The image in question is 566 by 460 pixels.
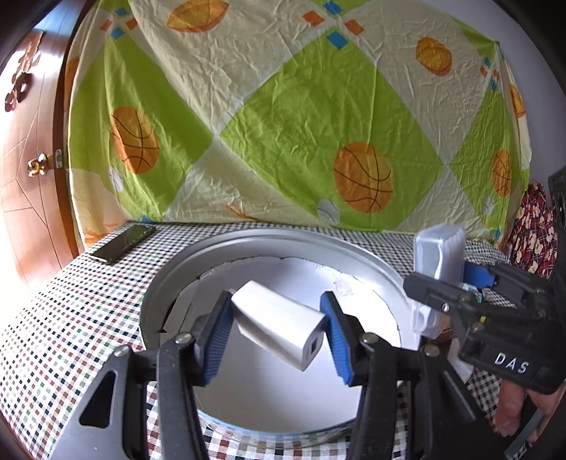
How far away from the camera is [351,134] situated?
0.38 meters

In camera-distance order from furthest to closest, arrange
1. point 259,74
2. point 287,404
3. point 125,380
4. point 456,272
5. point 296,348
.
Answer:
point 259,74, point 287,404, point 456,272, point 296,348, point 125,380

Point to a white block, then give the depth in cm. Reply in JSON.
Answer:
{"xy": [279, 327], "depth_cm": 9.3}

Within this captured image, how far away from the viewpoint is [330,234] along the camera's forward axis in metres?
0.47

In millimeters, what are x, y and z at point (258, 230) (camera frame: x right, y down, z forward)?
(-27, -16, 313)

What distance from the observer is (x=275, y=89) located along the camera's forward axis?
13.28 inches

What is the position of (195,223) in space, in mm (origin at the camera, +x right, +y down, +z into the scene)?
(-191, -44, 480)

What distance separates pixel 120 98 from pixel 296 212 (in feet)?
1.64

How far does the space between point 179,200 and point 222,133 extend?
6.78 inches

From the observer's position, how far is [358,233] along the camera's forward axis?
1.608ft

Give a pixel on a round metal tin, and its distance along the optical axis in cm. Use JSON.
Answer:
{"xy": [198, 255], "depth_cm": 26.1}

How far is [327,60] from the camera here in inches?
12.05

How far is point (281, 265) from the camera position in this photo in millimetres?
319

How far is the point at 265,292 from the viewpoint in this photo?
0.361 feet

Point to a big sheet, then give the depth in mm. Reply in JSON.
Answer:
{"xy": [283, 117], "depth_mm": 365}

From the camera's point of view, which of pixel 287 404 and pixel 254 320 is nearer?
pixel 254 320

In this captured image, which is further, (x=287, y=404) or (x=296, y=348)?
(x=287, y=404)

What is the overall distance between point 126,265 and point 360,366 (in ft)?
1.23

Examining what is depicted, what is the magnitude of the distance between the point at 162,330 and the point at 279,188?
35.5cm

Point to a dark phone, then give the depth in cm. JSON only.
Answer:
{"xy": [122, 244], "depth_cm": 35.0}

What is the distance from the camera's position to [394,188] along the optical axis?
0.43m
